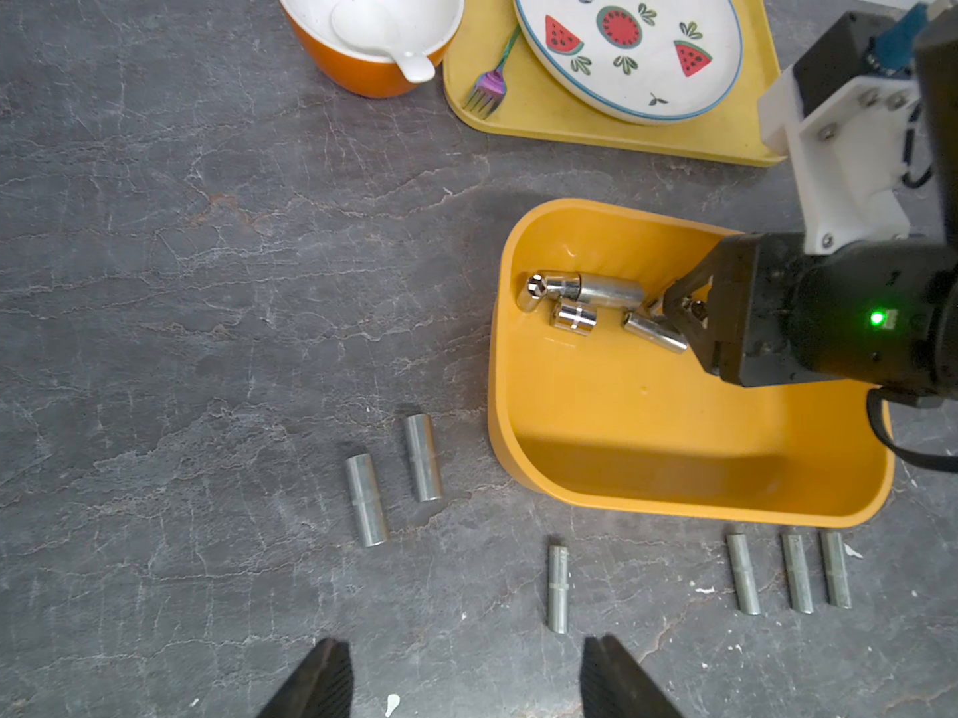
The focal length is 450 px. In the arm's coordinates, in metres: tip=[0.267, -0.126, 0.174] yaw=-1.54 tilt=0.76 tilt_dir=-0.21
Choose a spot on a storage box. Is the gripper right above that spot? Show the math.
Storage box: pixel (695, 511)
Spot straight below the gripper: (401, 577)
Offset right in the picture ≈ 0.146 m
Offset up in the picture ≈ 0.033 m
Picture right, in the arm's axes = (cos(yaw), sin(yaw)) = (cos(-1.54), sin(-1.54)) = (0.031, -1.000)
Picture up, in the arm's axes = (-sin(yaw), cos(yaw)) = (1.000, 0.031)
Move = offset right × picture right + offset up × picture up = 0.146 × (0.031, -1.000) + 0.033 × (1.000, 0.031) = (0.038, -0.145) m
New position = tip + move = (0.267, -0.126) + (0.038, -0.145) = (0.305, -0.271) m
Length of the move = √(0.038² + (-0.145)²) = 0.150 m
Lined up (within 0.02 m)? 0.150 ≥ 0.02, so no
